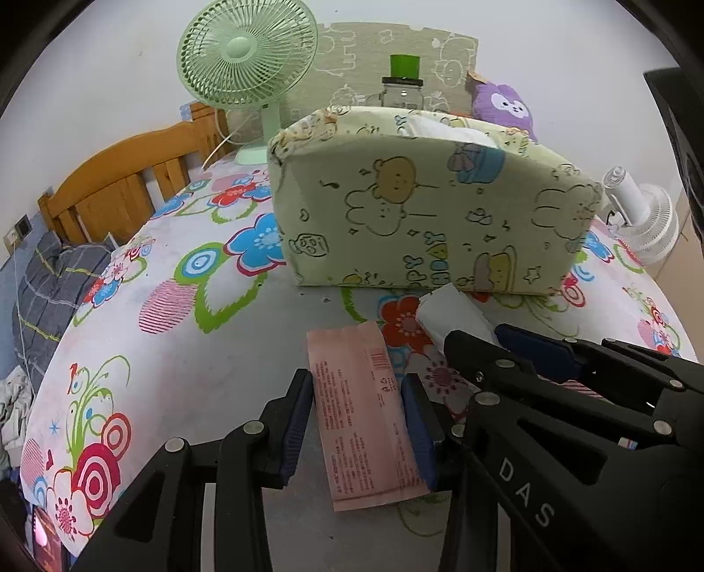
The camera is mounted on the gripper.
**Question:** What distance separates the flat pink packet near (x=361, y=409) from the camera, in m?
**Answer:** 0.109 m

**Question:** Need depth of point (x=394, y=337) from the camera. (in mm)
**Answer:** 152 mm

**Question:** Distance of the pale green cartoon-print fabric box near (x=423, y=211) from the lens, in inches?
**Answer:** 5.0 in

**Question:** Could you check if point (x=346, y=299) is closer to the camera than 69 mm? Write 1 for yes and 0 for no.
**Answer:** 0

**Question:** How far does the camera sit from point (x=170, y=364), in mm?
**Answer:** 138 mm

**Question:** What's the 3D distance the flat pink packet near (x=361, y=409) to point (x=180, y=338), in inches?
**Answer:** 5.0 in

